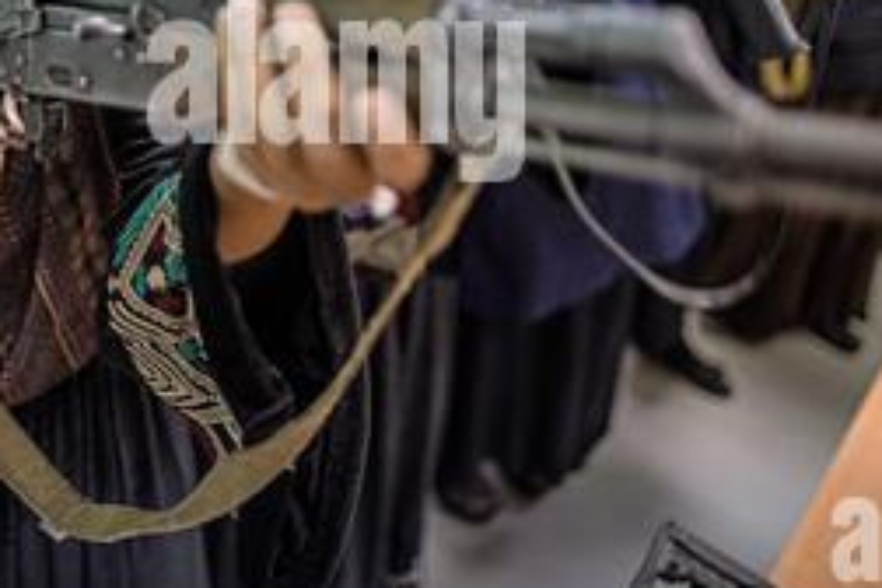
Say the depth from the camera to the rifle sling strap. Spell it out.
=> ninety-one centimetres
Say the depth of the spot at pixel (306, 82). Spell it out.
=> sixty-four centimetres
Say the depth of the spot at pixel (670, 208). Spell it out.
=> one hundred eighty-two centimetres
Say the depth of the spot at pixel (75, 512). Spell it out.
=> ninety-six centimetres
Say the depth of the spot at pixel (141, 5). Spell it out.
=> seventy-one centimetres
